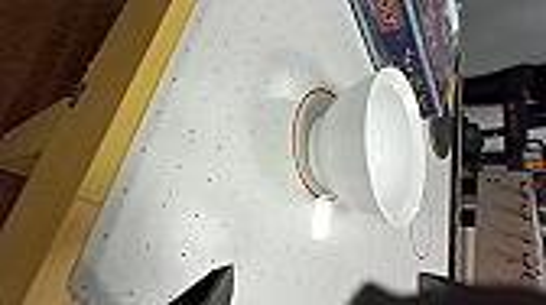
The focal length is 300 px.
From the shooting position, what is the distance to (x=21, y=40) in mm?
744

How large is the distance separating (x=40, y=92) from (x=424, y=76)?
88.7 cm

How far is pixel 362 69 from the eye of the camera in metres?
0.39

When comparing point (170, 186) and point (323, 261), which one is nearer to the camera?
point (170, 186)

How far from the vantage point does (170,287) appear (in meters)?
0.19

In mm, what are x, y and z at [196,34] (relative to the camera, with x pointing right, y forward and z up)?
(-54, 209, 85)

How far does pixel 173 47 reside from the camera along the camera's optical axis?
0.18 meters

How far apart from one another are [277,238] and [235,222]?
0.177ft

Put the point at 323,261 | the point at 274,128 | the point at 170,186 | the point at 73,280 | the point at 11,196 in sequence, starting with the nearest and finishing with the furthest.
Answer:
the point at 73,280 < the point at 170,186 < the point at 274,128 < the point at 323,261 < the point at 11,196

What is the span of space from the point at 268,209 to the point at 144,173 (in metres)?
0.11

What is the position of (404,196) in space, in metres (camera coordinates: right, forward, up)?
(0.146, 0.326, -0.048)

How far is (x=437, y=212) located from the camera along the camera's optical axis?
1.983 feet

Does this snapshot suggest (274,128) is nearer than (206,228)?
No

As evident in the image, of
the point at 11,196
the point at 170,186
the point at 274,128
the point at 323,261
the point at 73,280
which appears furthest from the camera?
the point at 11,196

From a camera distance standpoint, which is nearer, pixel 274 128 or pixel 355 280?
pixel 274 128

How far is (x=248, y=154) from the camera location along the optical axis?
240 millimetres

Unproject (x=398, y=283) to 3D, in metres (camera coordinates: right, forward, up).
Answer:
(0.191, 0.449, -0.200)

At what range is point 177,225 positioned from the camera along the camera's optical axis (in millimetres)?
193

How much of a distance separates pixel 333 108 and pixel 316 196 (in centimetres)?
9.6

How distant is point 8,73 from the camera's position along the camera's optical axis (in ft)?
2.36

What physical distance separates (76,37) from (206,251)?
2.946 feet

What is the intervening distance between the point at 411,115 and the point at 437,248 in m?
0.40

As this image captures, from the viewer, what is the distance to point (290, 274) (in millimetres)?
275
